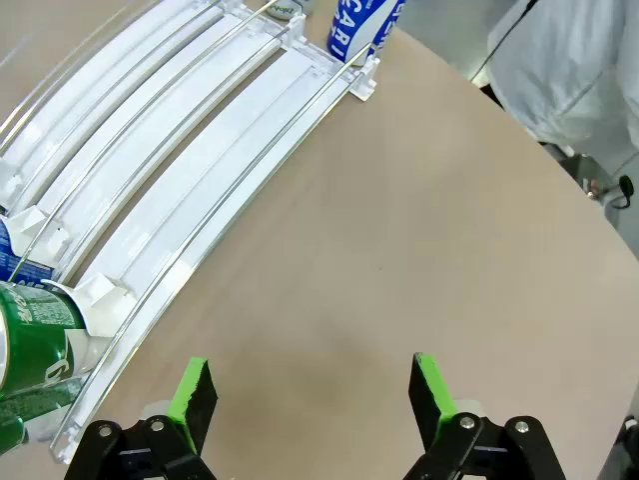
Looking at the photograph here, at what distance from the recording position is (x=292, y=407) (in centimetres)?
23.8

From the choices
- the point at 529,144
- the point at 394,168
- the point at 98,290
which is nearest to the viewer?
the point at 98,290

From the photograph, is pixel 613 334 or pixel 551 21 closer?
pixel 613 334

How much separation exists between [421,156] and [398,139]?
24mm

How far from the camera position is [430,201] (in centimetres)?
28.8

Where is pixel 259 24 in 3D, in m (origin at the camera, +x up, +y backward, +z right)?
(0.204, -0.286, -0.055)

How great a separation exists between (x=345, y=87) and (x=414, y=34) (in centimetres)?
146.8

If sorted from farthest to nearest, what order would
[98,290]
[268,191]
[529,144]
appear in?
[529,144] → [268,191] → [98,290]

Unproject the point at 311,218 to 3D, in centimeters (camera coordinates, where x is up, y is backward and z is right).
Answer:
(2.2, -26.7, -0.6)

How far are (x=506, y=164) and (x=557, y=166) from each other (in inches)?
3.07

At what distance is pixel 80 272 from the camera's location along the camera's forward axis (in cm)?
22.3

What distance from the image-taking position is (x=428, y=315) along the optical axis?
26.8 cm

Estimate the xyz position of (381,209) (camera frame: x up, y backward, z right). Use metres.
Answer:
(0.030, -0.279, 0.048)

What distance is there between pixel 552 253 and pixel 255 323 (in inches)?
10.99

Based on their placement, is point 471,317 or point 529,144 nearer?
point 471,317

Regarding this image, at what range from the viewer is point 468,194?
0.971 ft

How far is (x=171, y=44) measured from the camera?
0.894 ft

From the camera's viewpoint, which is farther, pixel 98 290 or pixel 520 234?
pixel 520 234

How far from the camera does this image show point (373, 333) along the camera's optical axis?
0.847 feet

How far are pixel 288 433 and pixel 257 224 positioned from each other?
151 millimetres

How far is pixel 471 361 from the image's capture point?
267mm

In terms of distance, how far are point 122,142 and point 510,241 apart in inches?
13.25

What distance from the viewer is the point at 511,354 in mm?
274
